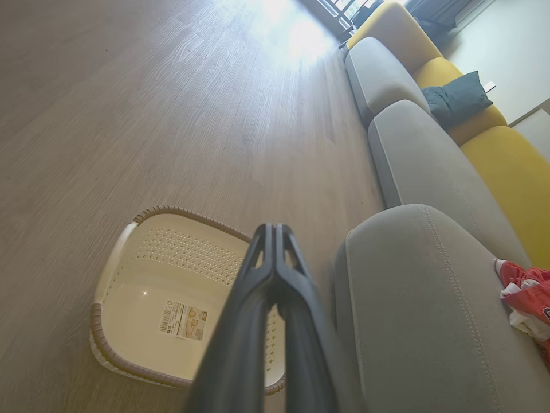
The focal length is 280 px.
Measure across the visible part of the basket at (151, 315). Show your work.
True span ~ 22.9 cm
Endpoints: (126, 376), (194, 213)
Span in pixels = sqrt((194 - 126)**2 + (376 - 213)**2) = 177 px
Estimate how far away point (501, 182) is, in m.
1.502
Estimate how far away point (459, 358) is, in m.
0.434
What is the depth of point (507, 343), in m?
0.450
